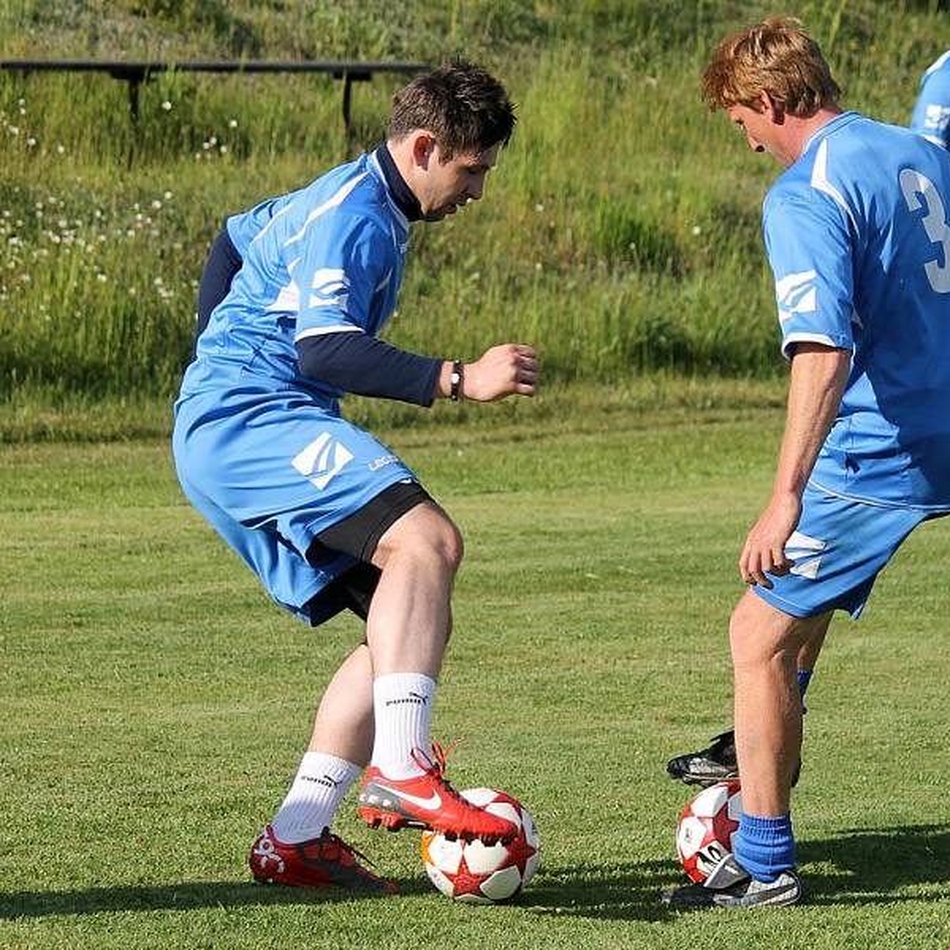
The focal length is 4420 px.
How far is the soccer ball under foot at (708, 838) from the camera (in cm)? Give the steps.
Opposite edges: (719, 782), (694, 882)
Real span ≈ 23.5 cm
Span in pixels = √((719 - 694)² + (882 - 782)²) = 103 px
Depth = focal length · real span / span in pixels = 4420 · 23.5 / 103 = 1008.4 cm
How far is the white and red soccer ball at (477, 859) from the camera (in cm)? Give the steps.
Opposite edges: (420, 845), (539, 845)
Real span ≈ 25.9 cm
Span in pixels = 539 - 420 = 119 px
Depth = focal length · real span / span in pixels = 4420 · 25.9 / 119 = 962.0 cm
